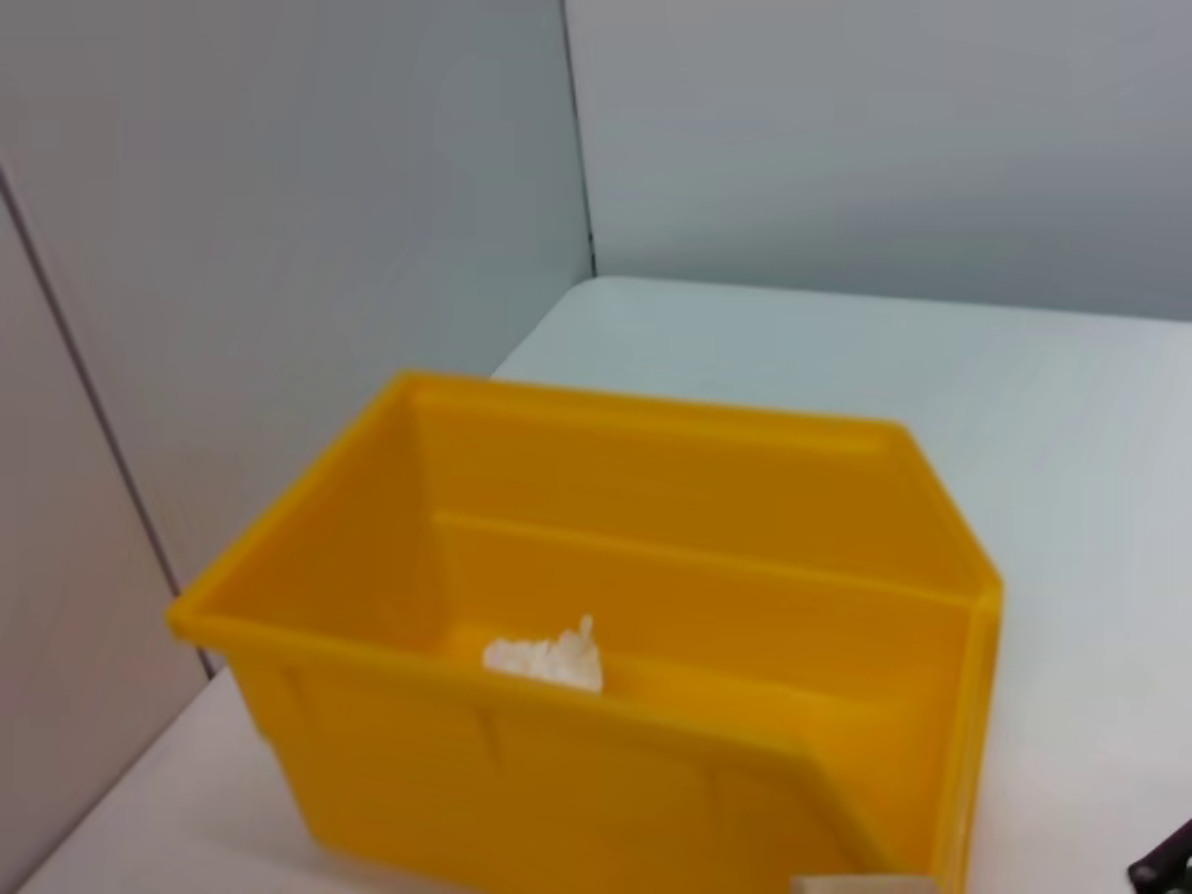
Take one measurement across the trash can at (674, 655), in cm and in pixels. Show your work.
Actual size ≈ 24.6 cm
Opposite edges: (174, 606), (989, 687)
Size in the image = sqrt((989 - 174)^2 + (687 - 606)^2) = 819 px
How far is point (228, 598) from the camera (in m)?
0.333
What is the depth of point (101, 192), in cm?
38.7
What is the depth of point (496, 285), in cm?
64.3
